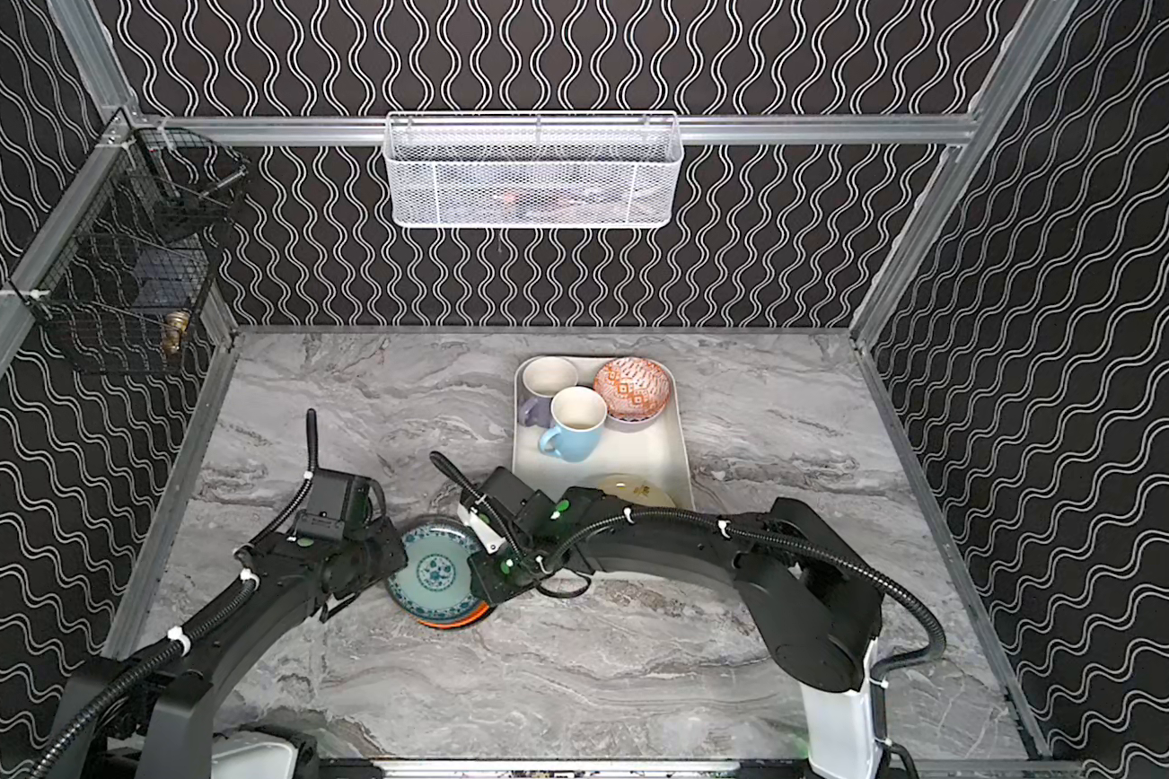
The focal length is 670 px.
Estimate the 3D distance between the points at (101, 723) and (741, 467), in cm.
88.1
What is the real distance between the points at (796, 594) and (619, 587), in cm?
44.6
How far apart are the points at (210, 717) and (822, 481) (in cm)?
90.3
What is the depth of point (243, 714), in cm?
82.0
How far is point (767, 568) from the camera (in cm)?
49.9
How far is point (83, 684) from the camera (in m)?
0.434
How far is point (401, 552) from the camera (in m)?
0.805
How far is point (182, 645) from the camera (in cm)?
47.0
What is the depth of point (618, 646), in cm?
87.5
